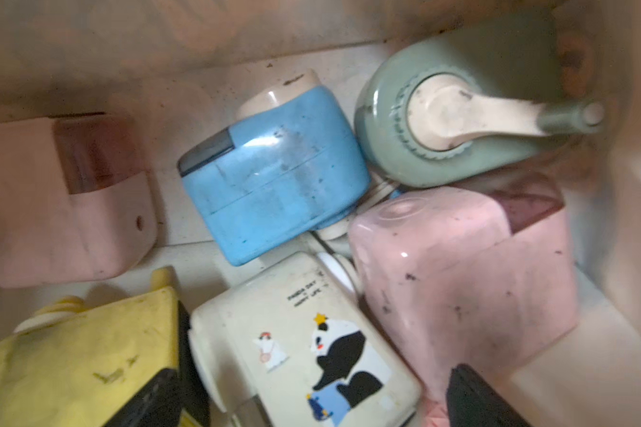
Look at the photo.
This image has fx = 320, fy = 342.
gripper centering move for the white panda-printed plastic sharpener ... 0.0 centimetres to the left; 3.3 centimetres down
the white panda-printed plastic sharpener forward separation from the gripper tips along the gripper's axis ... 2.1 centimetres
